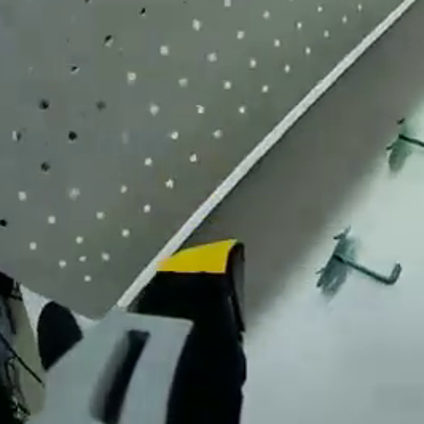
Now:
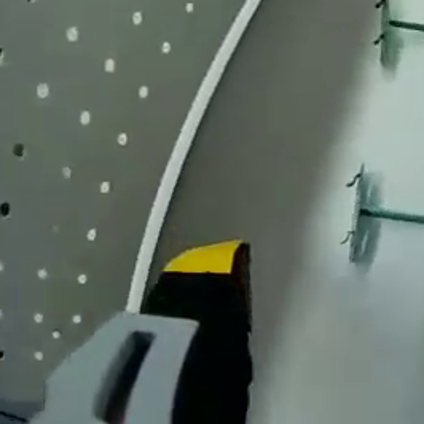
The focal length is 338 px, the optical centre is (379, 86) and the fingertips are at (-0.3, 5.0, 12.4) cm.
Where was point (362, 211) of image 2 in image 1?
[336, 257]
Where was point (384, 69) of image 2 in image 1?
[390, 169]
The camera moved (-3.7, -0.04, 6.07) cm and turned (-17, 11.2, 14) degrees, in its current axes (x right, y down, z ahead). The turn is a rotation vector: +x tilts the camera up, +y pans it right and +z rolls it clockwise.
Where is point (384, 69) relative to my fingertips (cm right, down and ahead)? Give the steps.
Match in image 1: (390, 169)
Lens distortion: small
With the camera's turn undone = (390, 169) rotated by (17, -11.2, -14) degrees = (332, 71)
Disparity in x = 332 - 384 = -52 px
Pixels from centre = 332 - 379 = -47 px
Depth = (focal length * move right - pixels from centre * move ahead) / disparity = (338 * (-3.7) - (-47) * 6.07) / (-52) = (-1250.6 - (-285.29)) / (-52) = -965.31 / (-52) = 18.6 cm
Right of the camera = (x - centre x) * depth / focal length = (384 - 379) * 18.6 / 338 = 0.3 cm
Down from the camera = (y - centre y) * depth / focal length = (69 - 86) * 18.6 / 338 = -0.9 cm
Offset = (right, down, depth) - fingertips = (0.3, -0.9, 18.6) - (-0.3, 5.0, 12.4) = (0.6, -5.9, 6.2) cm
Is that point where the fingertips would close? no
